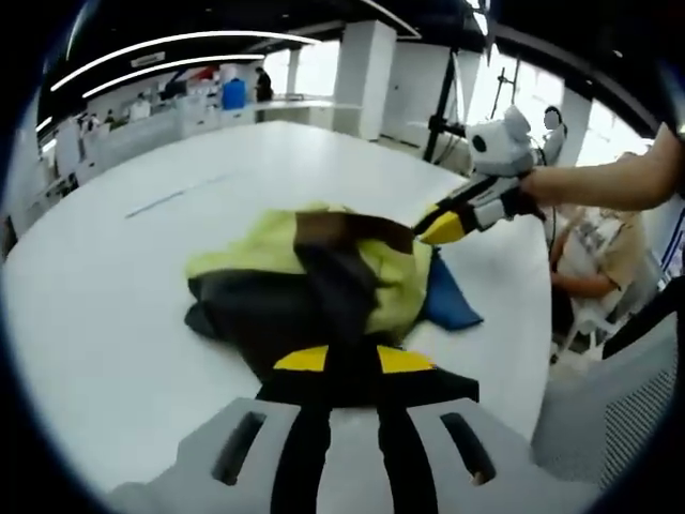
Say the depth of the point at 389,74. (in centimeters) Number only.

341.4

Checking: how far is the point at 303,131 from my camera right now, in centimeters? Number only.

77.6

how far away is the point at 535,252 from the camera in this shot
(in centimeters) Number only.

31.5

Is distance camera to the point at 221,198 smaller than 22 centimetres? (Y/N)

N.

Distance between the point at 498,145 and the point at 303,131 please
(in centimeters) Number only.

76.2

